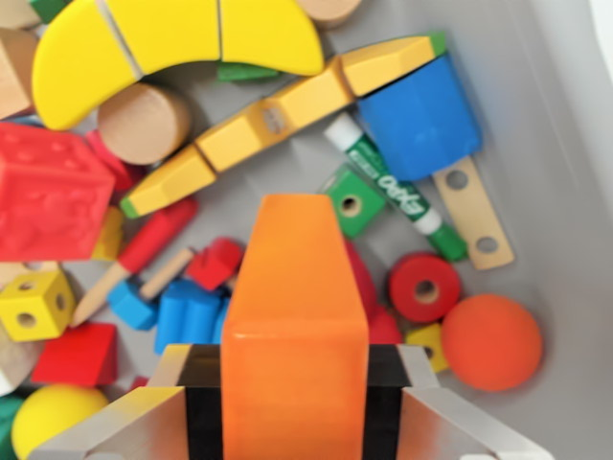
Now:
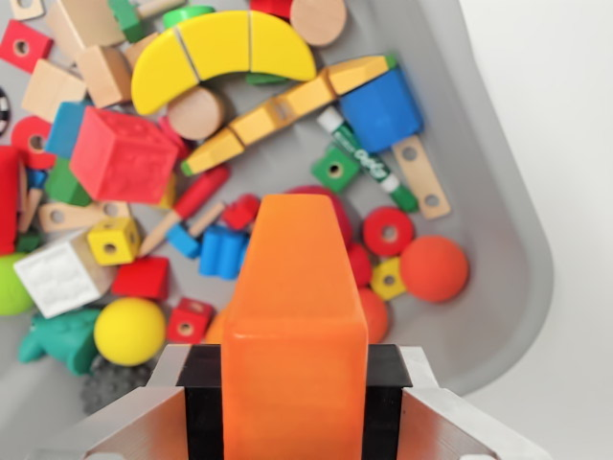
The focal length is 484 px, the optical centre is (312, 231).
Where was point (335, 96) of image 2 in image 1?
[353, 98]
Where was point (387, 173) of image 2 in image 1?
[425, 208]
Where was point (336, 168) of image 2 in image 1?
[352, 202]
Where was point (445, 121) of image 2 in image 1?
[526, 136]
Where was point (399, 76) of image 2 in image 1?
[450, 67]
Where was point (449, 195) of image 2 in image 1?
[512, 237]
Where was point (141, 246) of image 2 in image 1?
[75, 312]
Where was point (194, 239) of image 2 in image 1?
[148, 302]
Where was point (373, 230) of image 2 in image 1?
[403, 286]
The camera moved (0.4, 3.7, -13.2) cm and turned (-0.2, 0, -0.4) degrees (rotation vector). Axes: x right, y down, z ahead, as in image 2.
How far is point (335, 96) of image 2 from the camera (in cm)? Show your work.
Same point in image 1: (353, 98)
Lens distortion: small
With the camera's turn undone = (353, 98) rotated by (0.2, 0, 0.4) degrees = (354, 96)
Parallax in x = 354 - 335 = 19 px
Pixels from centre = 354 - 312 = 42 px
Depth = (focal length * move right - pixels from centre * move ahead) / parallax = (484 * 0.4 - 42 * (-13.2)) / 19 = (193.6 - (-554.4)) / 19 = 748 / 19 = 39.4 cm
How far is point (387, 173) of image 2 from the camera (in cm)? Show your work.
Same point in image 1: (425, 208)
Lens distortion: small
With the camera's turn undone = (425, 208) rotated by (0.2, 0, 0.4) degrees = (425, 207)
Parallax in x = 425 - 387 = 38 px
Pixels from centre = 425 - 312 = 113 px
Depth = (focal length * move right - pixels from centre * move ahead) / parallax = (484 * 0.4 - 113 * (-13.2)) / 38 = (193.6 - (-1491.6)) / 38 = 1685.2 / 38 = 44.3 cm
